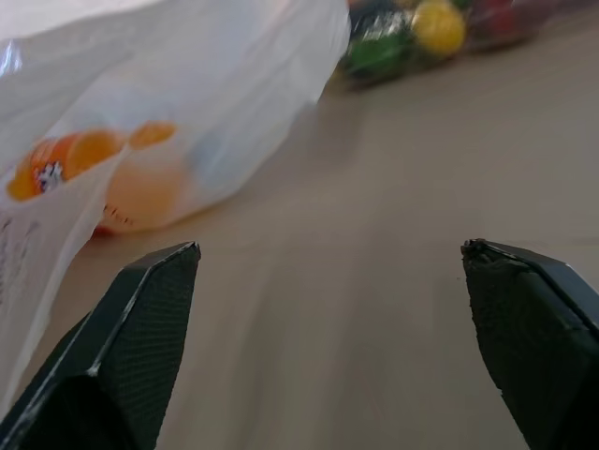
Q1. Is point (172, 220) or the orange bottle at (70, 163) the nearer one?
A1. orange bottle at (70, 163)

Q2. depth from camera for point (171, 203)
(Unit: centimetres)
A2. 22.3

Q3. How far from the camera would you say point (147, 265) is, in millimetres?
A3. 75

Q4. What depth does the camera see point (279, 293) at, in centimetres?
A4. 16.1

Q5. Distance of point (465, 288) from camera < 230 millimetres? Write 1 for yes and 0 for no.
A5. 1

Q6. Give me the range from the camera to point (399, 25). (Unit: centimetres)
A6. 25.1

